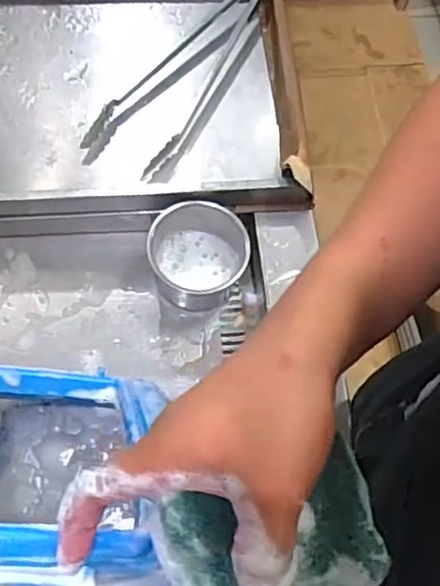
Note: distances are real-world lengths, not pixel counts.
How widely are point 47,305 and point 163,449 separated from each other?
1.608 ft

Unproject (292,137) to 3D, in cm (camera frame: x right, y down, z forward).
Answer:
(9.2, -19.7, 74.8)

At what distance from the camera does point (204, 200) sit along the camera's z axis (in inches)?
28.86

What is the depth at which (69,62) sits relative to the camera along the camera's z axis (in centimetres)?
83.6

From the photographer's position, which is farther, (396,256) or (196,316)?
(196,316)

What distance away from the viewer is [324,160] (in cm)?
174.5

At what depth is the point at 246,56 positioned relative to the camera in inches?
34.01

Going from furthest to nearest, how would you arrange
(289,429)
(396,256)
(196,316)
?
(196,316) → (396,256) → (289,429)

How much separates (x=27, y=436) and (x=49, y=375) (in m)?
0.142

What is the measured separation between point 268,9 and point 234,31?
0.062m

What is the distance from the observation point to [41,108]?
2.671 ft

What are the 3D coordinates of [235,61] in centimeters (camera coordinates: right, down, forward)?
(2.2, -33.9, 85.1)

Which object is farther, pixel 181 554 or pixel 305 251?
pixel 305 251

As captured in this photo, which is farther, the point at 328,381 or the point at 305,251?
the point at 305,251

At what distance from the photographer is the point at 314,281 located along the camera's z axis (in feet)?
1.054

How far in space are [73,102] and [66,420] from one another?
16.47 inches

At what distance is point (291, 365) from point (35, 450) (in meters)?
0.492

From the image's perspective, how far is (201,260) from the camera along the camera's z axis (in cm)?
77.7

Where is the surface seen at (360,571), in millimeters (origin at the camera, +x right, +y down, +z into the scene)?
(70, 137, 321)

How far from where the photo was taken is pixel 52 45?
33.14 inches

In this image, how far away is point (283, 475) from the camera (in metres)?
0.281

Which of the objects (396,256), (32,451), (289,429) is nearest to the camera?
(289,429)

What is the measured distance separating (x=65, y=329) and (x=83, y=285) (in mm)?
60
